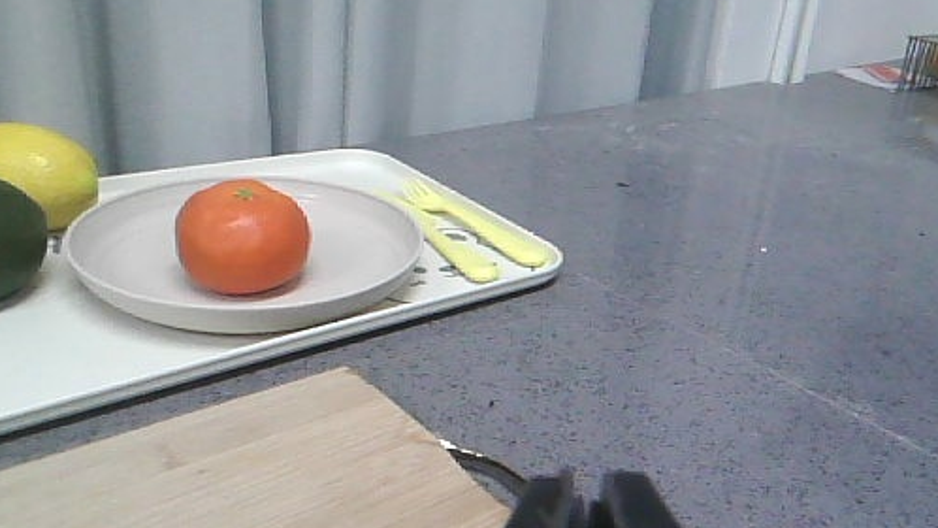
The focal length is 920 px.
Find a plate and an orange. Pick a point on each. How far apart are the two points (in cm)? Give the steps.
Plate: pixel (364, 253), depth ≈ 61.2 cm
Orange: pixel (242, 234), depth ≈ 50.2 cm
Offset in the image plane ≈ 4.0 cm
Depth offset = 61.2 − 50.2 = 11.0 cm
Distance = √(offset in the image plane² + depth offset²) = √(4.0² + 11.0²) = 11.7 cm
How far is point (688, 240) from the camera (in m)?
0.708
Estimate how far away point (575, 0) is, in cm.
99.8
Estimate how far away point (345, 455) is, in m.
0.396
